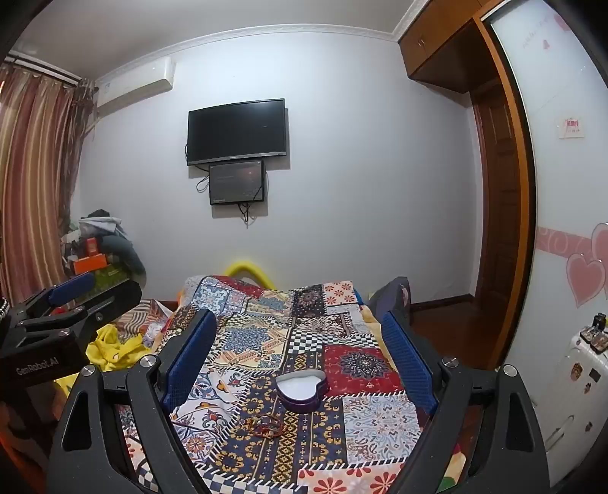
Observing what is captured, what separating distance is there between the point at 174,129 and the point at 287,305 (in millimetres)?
1583

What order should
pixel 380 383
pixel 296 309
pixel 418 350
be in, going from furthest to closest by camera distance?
pixel 296 309, pixel 380 383, pixel 418 350

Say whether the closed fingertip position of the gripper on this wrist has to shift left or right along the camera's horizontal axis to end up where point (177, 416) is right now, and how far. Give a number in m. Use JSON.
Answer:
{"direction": "left", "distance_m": 0.203}

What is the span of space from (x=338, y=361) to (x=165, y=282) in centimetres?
170.5

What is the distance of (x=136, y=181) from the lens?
1.545 meters

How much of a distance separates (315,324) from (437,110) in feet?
6.498

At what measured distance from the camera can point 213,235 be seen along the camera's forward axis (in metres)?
1.652

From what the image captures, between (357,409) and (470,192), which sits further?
(470,192)

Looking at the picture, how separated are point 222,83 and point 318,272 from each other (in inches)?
65.65

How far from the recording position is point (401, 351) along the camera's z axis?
10.3cm

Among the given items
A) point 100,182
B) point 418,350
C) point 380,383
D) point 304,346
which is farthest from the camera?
point 100,182

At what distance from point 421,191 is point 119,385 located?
6.396ft

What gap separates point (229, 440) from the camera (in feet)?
0.867

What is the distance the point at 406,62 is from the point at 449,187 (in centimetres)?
116.0

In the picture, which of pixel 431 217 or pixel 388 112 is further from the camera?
pixel 431 217

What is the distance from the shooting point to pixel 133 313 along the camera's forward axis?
1037 mm

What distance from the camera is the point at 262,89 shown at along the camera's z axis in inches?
56.89

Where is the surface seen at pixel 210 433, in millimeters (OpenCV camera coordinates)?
(-131, 277, 259)

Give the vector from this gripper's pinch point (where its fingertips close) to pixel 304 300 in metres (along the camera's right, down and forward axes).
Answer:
(0.035, 0.173, 0.851)

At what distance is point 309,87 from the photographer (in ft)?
4.757

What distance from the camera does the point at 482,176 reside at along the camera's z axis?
1.514 meters

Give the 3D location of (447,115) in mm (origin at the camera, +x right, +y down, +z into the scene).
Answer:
(1319, -1187, 1486)

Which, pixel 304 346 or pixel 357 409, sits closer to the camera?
pixel 357 409

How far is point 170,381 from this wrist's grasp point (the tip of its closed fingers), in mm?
78

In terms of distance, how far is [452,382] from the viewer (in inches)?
2.66

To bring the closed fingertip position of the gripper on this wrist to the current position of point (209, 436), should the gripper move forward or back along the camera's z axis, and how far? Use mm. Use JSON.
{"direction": "forward", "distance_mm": 123}

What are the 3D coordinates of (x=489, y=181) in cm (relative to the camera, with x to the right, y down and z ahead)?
(164.2, -59.7, 142.9)
